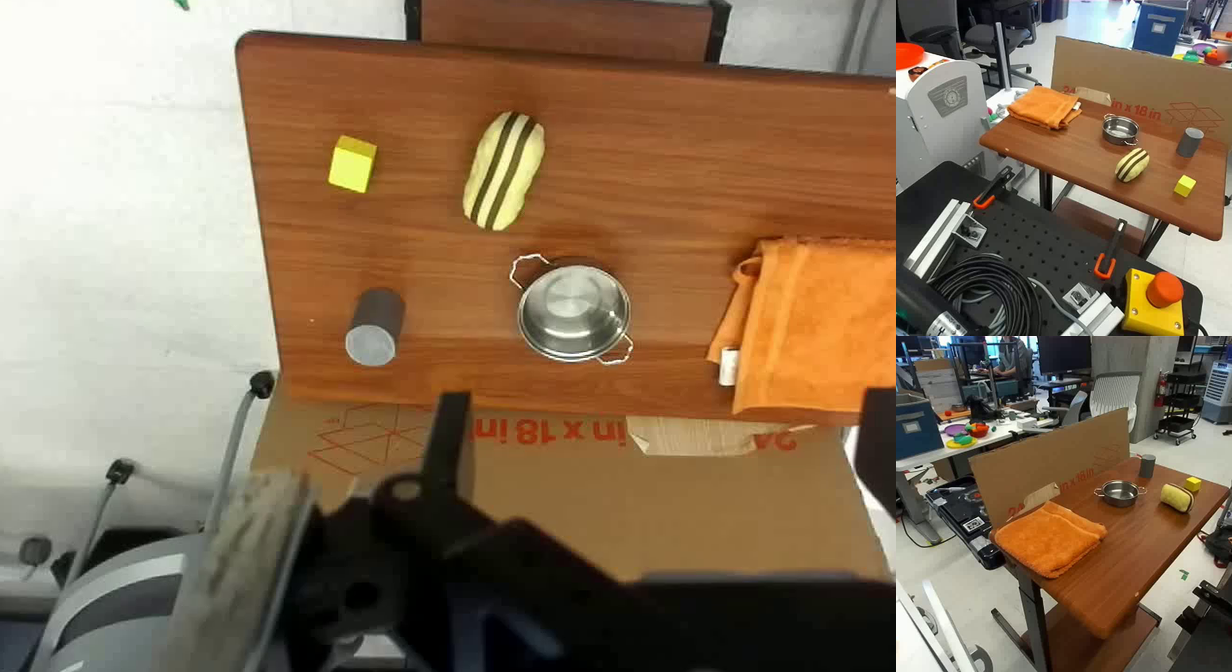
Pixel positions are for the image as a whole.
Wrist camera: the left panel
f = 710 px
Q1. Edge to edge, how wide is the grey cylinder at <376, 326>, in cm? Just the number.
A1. 4.2

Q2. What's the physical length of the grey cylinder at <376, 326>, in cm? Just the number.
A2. 7.0

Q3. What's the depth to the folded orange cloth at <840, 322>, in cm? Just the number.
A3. 61.5

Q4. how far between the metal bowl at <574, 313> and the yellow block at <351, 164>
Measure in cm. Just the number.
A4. 23.3

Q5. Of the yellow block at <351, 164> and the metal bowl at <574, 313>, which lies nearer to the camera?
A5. yellow block

